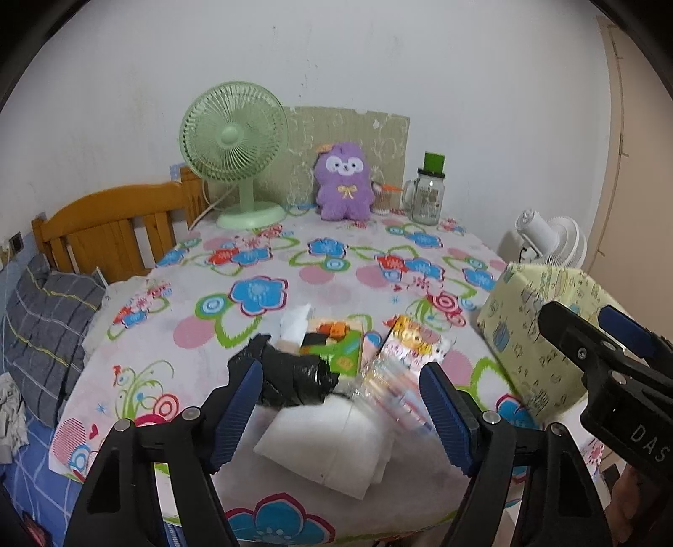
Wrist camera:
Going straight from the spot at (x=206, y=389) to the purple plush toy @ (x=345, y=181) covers 20 inches.
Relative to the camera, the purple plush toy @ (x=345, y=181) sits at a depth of 22 inches.
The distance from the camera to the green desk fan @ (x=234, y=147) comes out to 15 inches.
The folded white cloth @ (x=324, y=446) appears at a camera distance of 6 inches.
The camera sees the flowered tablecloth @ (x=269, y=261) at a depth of 16 inches.
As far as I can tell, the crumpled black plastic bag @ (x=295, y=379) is 7 inches from the camera.
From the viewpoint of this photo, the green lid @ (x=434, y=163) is 21 inches away.
